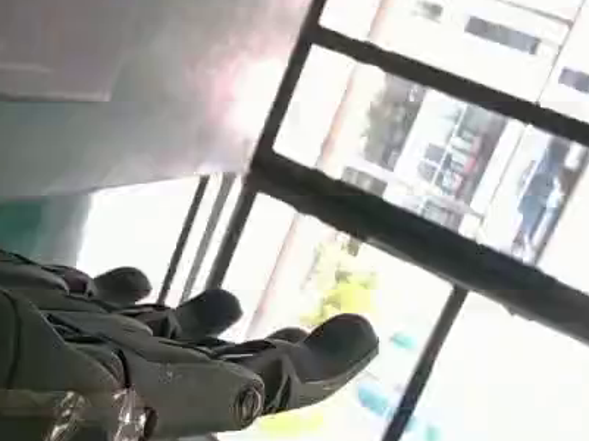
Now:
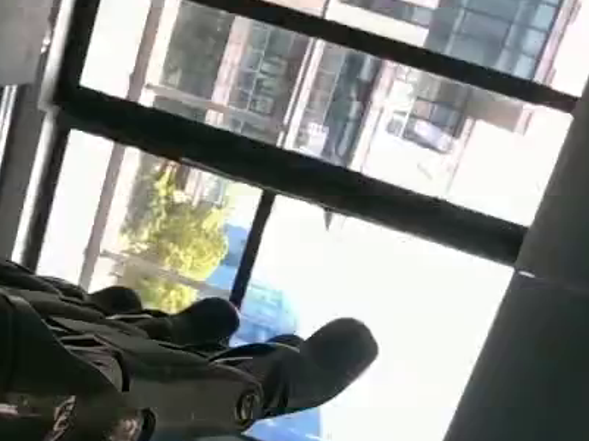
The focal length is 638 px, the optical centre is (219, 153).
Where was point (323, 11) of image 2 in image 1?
[538, 94]
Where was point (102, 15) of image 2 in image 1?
[302, 82]
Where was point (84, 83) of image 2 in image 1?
[276, 148]
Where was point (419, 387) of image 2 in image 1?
out of view
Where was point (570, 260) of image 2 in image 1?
out of view
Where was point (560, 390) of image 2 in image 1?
out of view
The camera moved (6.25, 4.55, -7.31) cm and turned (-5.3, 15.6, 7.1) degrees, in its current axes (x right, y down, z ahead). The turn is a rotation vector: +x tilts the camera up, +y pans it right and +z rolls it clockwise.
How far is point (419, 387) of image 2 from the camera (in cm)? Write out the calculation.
Match in image 1: out of view, so can't triangulate
Depth by eye ~ 259.7 cm
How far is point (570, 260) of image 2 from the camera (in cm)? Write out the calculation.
Match in image 1: out of view, so can't triangulate
Depth by eye ~ 226.0 cm
